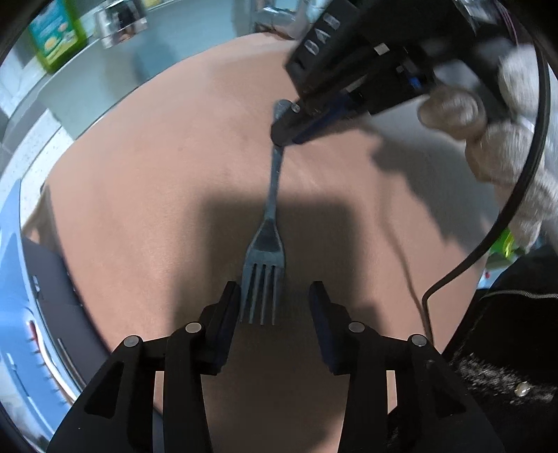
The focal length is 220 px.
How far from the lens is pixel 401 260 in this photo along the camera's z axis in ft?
0.445

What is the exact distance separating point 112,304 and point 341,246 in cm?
17.1

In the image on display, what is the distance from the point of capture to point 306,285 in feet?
0.423

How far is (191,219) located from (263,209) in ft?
0.158

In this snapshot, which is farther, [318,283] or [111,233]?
[111,233]

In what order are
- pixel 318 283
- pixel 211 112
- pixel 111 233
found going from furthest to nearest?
1. pixel 211 112
2. pixel 111 233
3. pixel 318 283

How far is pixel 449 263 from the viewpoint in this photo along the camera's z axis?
13.7 centimetres

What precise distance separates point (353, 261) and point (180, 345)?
112 mm

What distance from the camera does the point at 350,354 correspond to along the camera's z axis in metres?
0.064

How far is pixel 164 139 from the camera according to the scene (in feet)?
0.490

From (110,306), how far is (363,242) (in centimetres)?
19.0

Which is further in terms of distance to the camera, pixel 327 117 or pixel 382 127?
pixel 382 127

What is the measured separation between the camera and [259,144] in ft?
0.495

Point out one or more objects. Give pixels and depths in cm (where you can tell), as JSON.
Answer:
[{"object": "black cable", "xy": [488, 244]}, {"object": "metal fork", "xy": [269, 244], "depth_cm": 12.9}, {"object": "green soap bottle", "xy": [58, 35]}, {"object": "brown mat", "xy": [157, 181], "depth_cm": 14.0}]

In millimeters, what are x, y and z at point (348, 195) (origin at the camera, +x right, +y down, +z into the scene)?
(52, -26, 145)

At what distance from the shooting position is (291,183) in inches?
5.68

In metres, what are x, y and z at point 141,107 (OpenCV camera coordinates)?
(-0.136, -0.126, 0.159)

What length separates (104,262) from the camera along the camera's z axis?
12.5cm
